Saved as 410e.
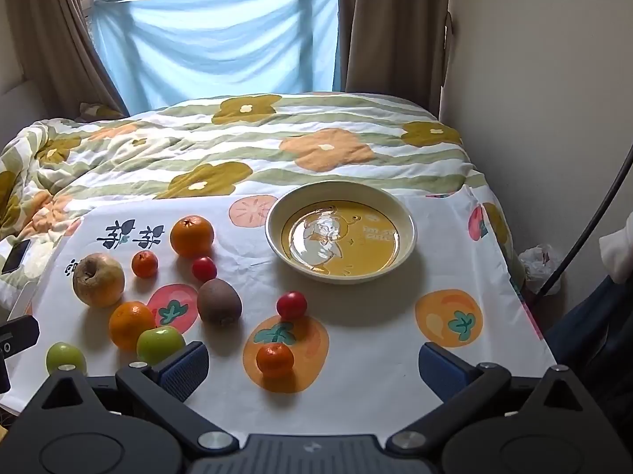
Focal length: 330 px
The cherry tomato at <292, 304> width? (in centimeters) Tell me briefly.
3.5 cm
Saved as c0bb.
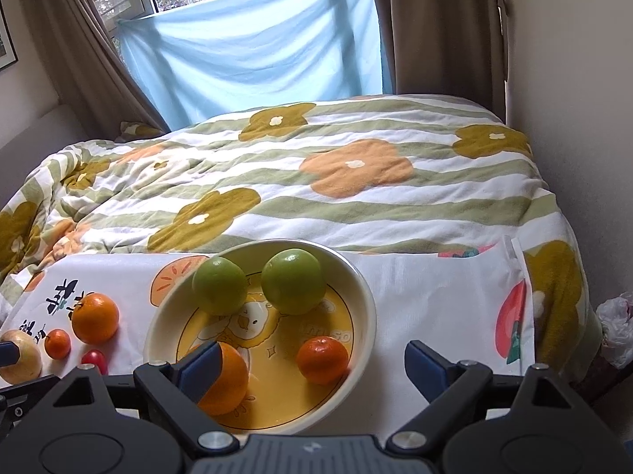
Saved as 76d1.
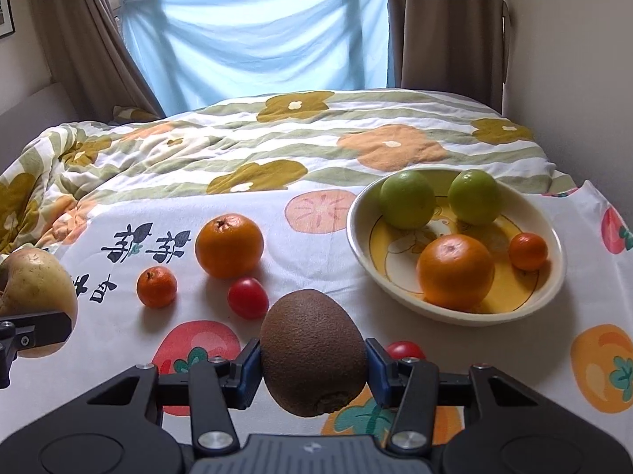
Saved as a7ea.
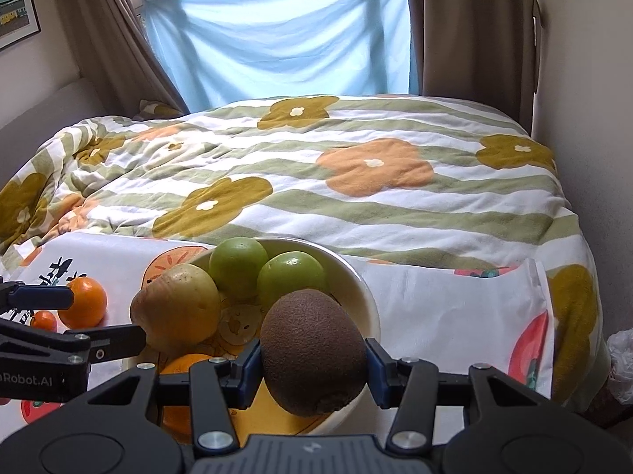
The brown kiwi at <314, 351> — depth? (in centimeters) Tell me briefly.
11.6 cm or so.
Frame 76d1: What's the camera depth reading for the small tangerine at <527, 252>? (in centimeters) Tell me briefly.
23.3 cm.
